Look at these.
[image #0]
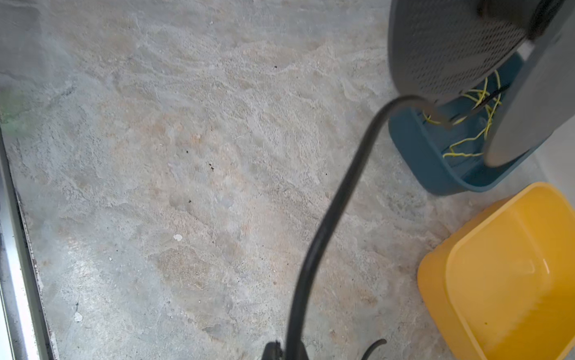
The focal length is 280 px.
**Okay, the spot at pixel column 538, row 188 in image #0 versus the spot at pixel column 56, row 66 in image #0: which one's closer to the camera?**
The spot at pixel column 56, row 66 in image #0 is nearer the lens.

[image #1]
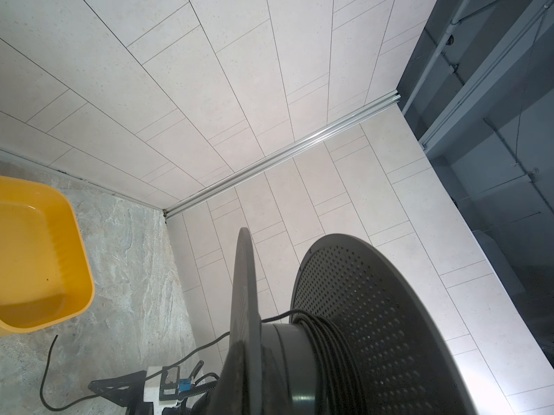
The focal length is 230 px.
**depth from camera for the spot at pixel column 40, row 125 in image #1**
About 16.4 inches.

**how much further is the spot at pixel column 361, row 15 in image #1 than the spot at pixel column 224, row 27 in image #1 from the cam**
Something like 4.3 inches.

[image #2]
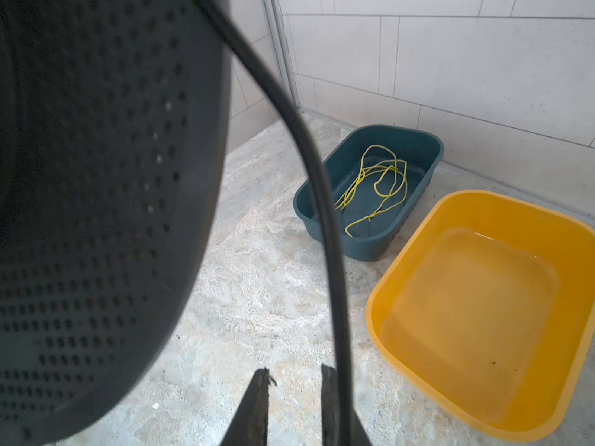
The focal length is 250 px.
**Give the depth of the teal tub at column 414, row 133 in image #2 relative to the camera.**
Approximately 17.3 inches.

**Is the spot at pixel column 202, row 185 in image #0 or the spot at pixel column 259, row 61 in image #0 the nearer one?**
The spot at pixel column 202, row 185 in image #0 is the nearer one.

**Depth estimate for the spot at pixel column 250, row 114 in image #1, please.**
26.4 inches from the camera.

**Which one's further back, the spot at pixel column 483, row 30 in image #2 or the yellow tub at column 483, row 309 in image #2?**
The spot at pixel column 483, row 30 in image #2 is the farther one.

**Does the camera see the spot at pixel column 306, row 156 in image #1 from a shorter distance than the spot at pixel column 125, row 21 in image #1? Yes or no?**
no

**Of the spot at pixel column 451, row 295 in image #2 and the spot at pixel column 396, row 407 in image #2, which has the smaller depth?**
The spot at pixel column 396, row 407 in image #2 is closer to the camera.

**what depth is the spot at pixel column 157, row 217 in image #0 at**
About 11.8 inches.

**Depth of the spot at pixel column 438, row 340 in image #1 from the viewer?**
3.3 inches from the camera.

